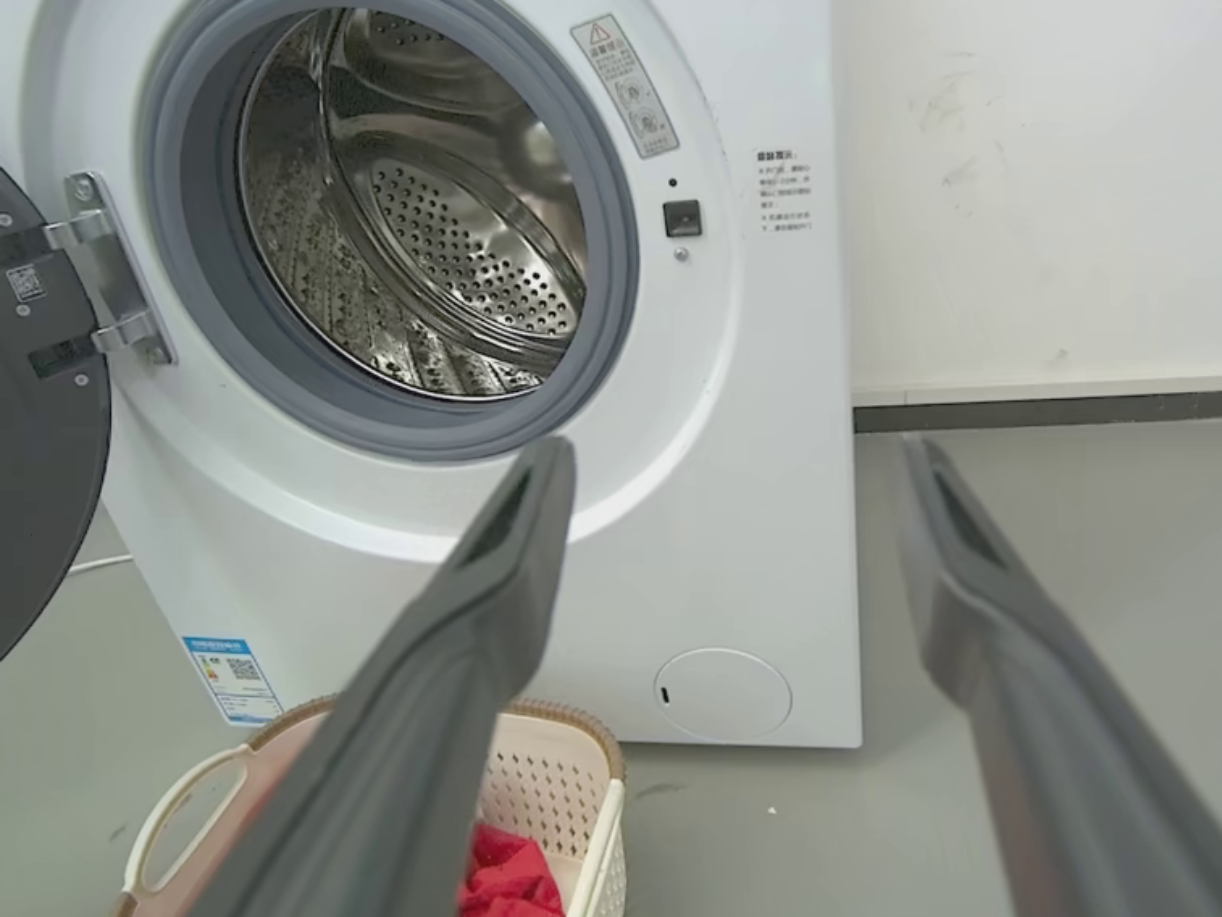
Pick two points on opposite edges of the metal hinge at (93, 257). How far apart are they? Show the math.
Physical size ≈ 11.7 cm
Edges: (64, 187), (132, 349)
Size in the image = √((132 − 64)² + (349 − 187)²) = 176 px
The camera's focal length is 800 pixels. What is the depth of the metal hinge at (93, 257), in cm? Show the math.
Distance from the camera = focal length × physical size ÷ size in the image = 800 × 11.7 ÷ 176 = 53.2 cm
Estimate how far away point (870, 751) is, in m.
0.703
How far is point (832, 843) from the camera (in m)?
0.633
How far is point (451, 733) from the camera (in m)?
0.074
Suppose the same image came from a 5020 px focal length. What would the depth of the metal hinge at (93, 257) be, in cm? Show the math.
Distance from the camera = focal length × physical size ÷ size in the image = 5020 × 11.7 ÷ 176 = 333.7 cm
